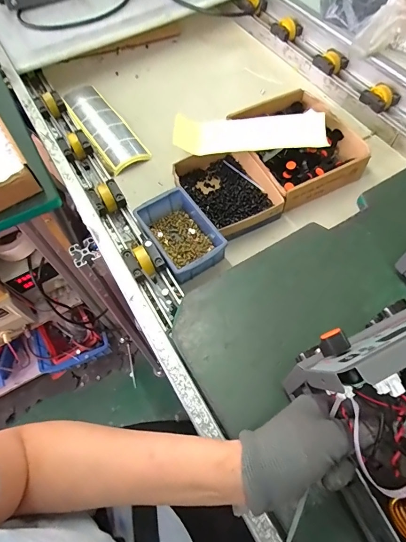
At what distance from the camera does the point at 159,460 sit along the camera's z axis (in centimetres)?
27.0

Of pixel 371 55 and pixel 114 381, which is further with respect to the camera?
pixel 114 381

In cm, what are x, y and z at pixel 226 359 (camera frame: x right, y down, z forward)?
(2.8, 10.3, 39.4)

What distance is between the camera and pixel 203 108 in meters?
0.73

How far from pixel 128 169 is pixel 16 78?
0.878 feet

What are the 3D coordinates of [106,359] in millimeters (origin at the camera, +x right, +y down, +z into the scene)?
(-334, 304, 1175)

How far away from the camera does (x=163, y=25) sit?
2.820ft

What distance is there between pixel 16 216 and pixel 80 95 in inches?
16.21

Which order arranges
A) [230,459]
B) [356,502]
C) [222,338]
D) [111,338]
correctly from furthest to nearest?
[111,338] → [222,338] → [356,502] → [230,459]

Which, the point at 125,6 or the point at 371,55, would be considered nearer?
the point at 371,55

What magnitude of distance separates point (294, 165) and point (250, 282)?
28.7cm

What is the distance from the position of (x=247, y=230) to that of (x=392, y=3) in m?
0.49

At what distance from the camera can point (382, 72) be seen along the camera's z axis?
681 millimetres

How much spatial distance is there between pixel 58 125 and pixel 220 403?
0.62m

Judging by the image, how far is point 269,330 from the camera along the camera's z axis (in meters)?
0.41

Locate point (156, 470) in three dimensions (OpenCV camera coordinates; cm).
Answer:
(-3.7, 15.6, 26.7)

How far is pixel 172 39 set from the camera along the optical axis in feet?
2.94

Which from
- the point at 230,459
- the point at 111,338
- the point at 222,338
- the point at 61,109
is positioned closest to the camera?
the point at 230,459

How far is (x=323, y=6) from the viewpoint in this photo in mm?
728

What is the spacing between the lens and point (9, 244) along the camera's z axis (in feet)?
2.20

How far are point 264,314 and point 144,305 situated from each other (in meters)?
0.15

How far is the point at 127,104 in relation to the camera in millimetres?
747

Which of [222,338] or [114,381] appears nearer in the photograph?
[222,338]
